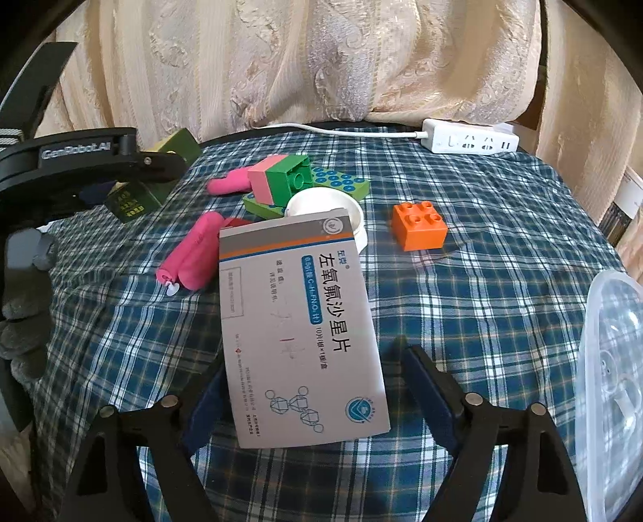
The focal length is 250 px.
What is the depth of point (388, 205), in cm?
20.3
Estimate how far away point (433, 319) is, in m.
0.131
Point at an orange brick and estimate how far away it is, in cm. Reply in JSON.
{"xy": [420, 225], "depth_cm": 15.5}
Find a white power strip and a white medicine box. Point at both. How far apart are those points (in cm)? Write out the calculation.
White power strip: pixel (470, 139), depth ≈ 26.3 cm
White medicine box: pixel (297, 313), depth ≈ 9.7 cm
Gap in the image plane ≈ 30.9 cm
Depth gap = 26.3 - 9.7 = 16.6 cm
Straight-line distance = √(gap in the image plane² + depth gap²) = √(30.9² + 16.6²) = 35.1 cm
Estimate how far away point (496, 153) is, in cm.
28.1
